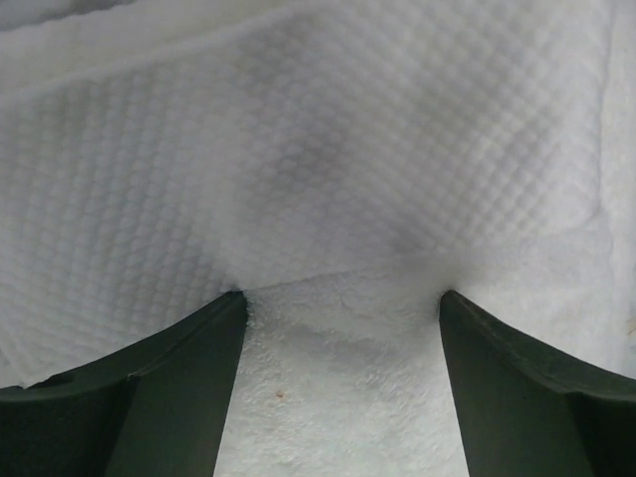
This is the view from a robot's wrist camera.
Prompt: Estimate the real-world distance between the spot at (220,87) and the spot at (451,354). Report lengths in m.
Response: 0.105m

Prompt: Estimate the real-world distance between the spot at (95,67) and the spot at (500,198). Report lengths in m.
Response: 0.124m

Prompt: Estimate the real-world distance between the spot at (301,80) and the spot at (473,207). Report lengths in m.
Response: 0.066m

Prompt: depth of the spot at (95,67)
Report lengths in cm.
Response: 12.0cm

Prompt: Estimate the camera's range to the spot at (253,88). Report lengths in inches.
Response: 4.9in

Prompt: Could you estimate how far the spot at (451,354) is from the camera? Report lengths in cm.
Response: 13.2cm

